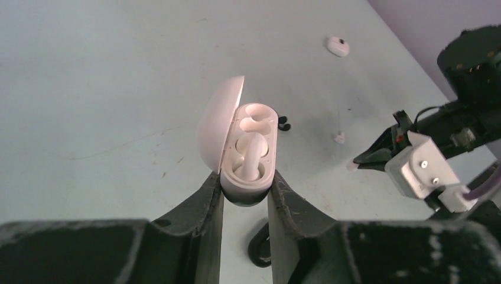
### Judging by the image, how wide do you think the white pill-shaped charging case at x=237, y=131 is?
Approximately 1.5 inches.

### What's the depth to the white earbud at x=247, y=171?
Approximately 4.4 inches.

